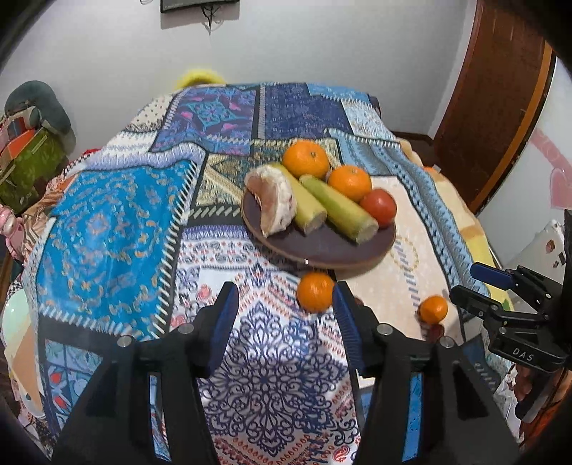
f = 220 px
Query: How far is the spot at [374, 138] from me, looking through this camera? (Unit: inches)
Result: 17.4 inches.
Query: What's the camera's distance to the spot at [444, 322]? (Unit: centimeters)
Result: 19.9 centimeters.
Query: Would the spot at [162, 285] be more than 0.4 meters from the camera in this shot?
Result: No.
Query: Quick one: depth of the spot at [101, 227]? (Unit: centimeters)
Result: 19.8 centimeters.
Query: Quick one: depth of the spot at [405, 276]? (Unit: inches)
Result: 9.3 inches.
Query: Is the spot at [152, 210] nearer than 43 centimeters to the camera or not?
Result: Yes.
